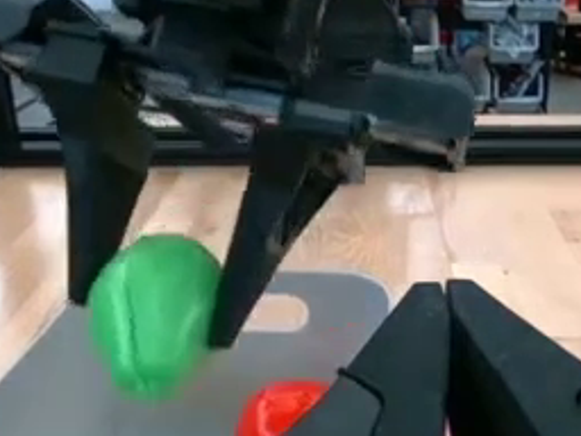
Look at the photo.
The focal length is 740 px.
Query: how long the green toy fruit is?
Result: 0.054 m
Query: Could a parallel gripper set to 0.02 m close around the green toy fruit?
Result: no
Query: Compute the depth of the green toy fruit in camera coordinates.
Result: 0.226 m
